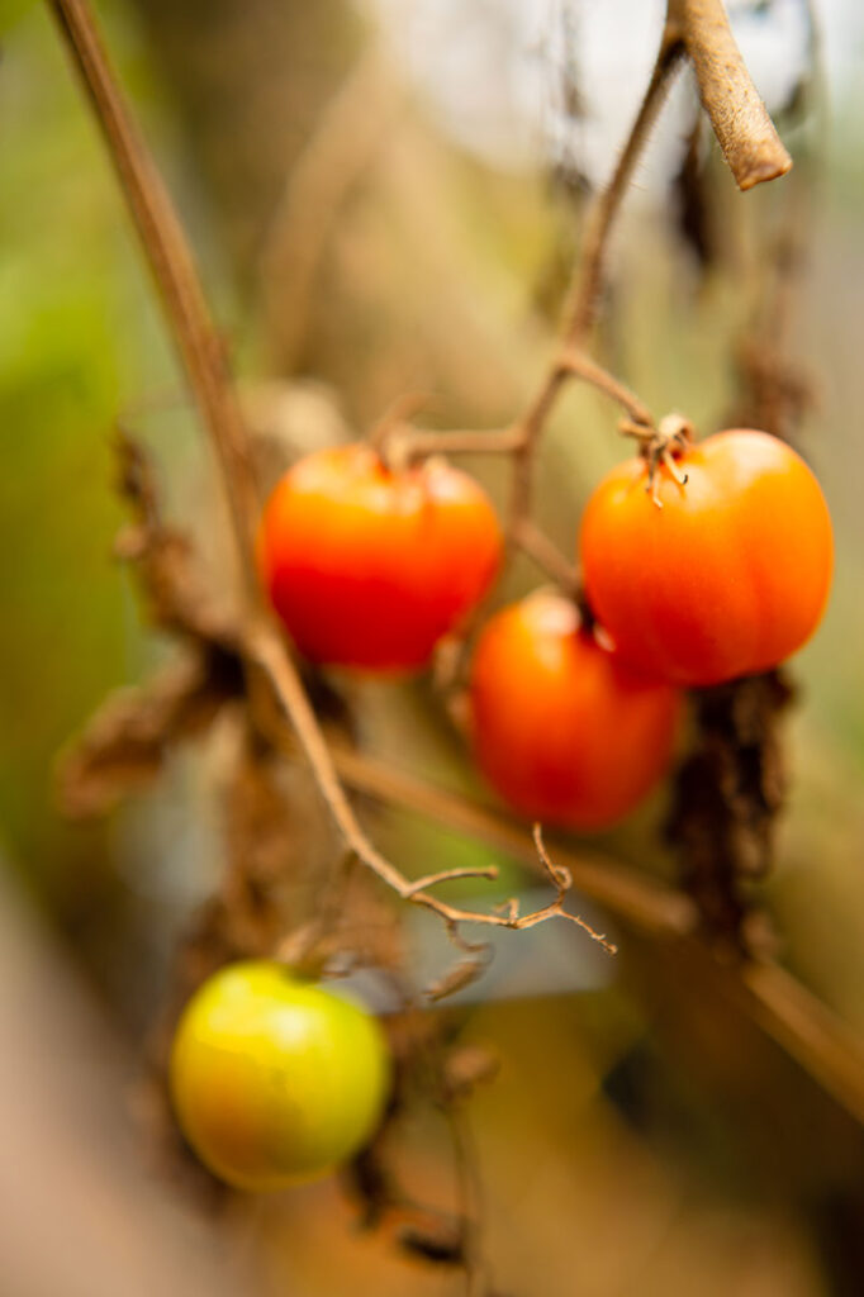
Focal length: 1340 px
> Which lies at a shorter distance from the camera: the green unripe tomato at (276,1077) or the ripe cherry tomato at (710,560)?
The ripe cherry tomato.
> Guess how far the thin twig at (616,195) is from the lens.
16.5 centimetres.
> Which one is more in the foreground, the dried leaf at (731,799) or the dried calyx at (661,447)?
The dried calyx.
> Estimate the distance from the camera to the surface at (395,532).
18.1 centimetres.
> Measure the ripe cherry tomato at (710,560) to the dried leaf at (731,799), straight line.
4.7 centimetres.
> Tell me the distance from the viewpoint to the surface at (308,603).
18.8 centimetres.
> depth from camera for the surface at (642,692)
18.4 centimetres.
